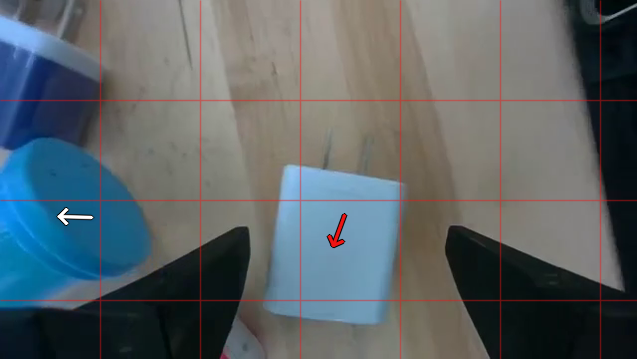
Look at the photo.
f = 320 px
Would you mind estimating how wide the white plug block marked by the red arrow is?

38 millimeters

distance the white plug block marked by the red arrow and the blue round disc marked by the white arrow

73 millimeters

